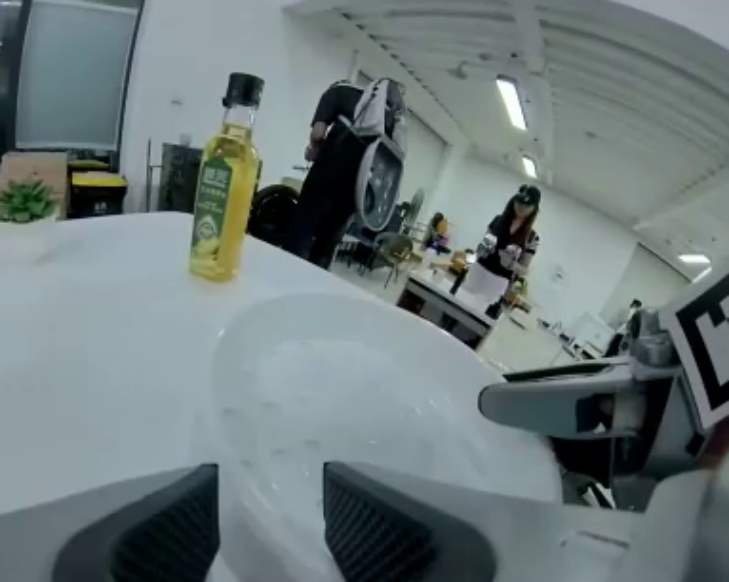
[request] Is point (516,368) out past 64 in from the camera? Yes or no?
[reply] yes
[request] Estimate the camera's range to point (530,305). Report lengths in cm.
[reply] I'd say 581.0 cm.
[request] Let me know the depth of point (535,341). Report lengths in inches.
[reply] Roughly 182.7 in.
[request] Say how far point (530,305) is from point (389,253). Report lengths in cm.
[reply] I'd say 332.2 cm.
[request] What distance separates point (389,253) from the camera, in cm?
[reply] Close to 449.7 cm.
